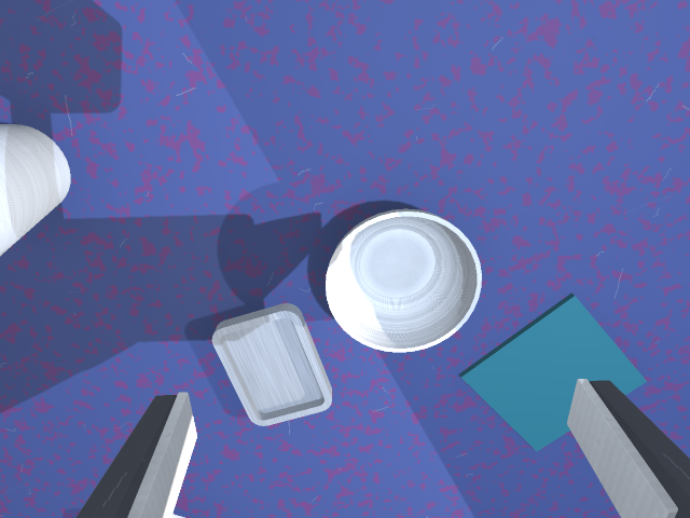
Find the depth of the bowl located at column 403, row 281. A rough figure will do. Reply in plain English.
Maybe 14 inches.
Is the tile located at column 549, row 370 nearer than 7 inches to the camera or not? (Y/N)
N
What is the depth value of the spot at column 290, row 261? A rough figure will do. Reply in plain English.
Maybe 14 inches.
What's the distance to the tray located at column 273, row 365 from the camera position? A rough figure will do. Reply in plain English.
15 inches from the camera.
At what distance from the camera does the spot at column 656, row 49 appear? A rough figure will do. Reply in plain English.
It's roughly 12 inches from the lens.
